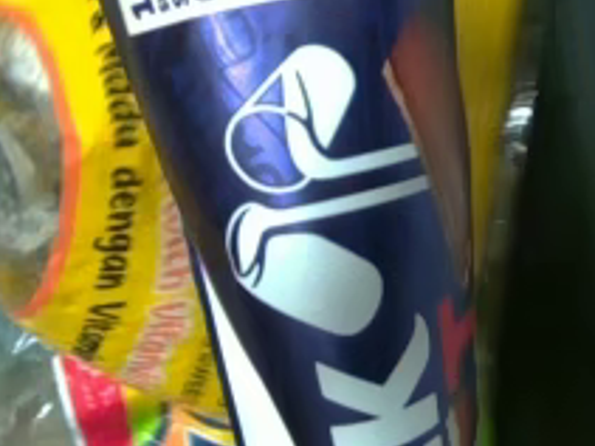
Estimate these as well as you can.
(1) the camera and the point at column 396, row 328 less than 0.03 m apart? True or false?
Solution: false
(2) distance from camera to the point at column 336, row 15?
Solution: Somewhere near 0.065 m.
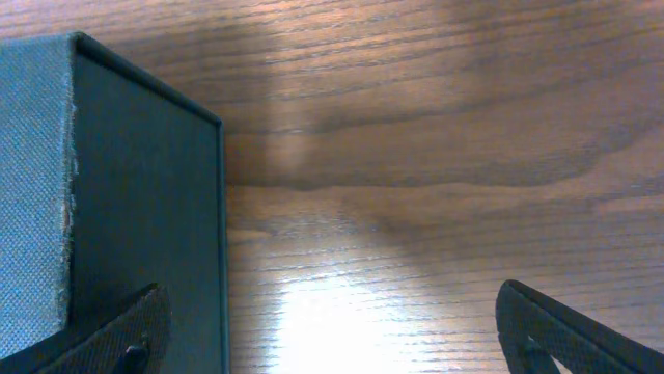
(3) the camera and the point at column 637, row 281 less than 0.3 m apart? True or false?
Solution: true
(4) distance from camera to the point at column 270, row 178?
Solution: Somewhere near 0.156 m.
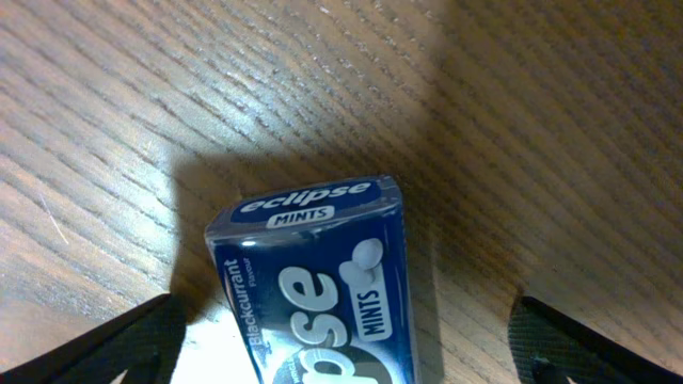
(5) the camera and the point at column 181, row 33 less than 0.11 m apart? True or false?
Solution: true
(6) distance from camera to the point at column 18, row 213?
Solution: Somewhere near 0.088 m.
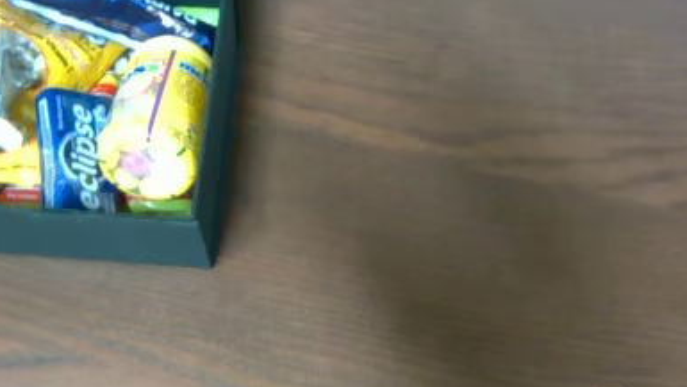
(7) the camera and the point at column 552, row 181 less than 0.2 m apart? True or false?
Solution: false
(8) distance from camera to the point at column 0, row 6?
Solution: Somewhere near 0.330 m.
